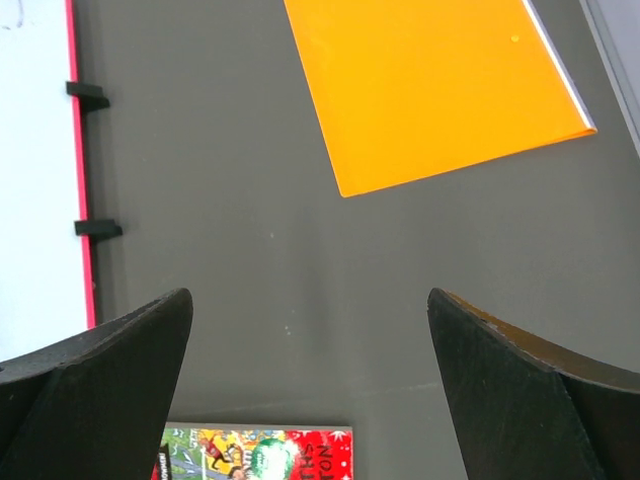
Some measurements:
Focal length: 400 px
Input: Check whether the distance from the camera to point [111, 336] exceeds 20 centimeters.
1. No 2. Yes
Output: 1.
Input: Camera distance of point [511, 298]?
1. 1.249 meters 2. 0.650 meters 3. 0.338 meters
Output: 3.
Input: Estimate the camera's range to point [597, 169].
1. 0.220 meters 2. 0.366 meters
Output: 2.
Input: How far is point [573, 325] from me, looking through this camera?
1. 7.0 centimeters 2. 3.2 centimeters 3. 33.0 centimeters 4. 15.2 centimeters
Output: 3.
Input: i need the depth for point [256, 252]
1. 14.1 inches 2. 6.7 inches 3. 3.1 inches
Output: 1.
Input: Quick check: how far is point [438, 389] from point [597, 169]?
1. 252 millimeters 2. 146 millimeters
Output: 1.
